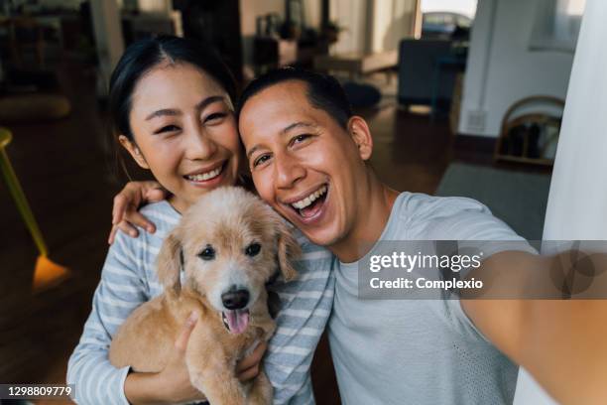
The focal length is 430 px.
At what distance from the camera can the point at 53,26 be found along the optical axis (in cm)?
1016

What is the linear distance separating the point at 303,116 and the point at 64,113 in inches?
247

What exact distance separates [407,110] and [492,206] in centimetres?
352

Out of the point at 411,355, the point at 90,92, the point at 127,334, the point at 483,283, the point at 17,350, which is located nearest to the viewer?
the point at 483,283

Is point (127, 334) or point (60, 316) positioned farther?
point (60, 316)

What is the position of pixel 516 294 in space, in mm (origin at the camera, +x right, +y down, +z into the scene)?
(228, 98, 463)

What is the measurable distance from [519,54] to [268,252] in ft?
14.3

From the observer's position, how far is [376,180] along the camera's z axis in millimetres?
859

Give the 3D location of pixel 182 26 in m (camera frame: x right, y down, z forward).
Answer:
(-2.22, -3.22, 7.92)

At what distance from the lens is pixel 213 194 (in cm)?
86

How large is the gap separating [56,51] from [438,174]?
10348 millimetres

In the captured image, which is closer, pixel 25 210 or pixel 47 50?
pixel 25 210

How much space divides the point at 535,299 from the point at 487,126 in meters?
4.61

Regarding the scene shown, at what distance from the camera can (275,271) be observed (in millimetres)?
872

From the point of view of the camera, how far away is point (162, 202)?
1020 mm

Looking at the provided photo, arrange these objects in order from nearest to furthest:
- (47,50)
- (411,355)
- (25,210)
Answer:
1. (411,355)
2. (25,210)
3. (47,50)

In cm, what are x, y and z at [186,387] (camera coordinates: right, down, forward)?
(-22, 35, 82)

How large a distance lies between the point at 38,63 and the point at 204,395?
10.2m

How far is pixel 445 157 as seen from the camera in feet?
14.5

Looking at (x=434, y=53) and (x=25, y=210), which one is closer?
(x=25, y=210)

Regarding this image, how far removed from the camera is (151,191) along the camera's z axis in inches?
41.8

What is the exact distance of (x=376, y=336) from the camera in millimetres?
774

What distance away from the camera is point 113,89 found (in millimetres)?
933
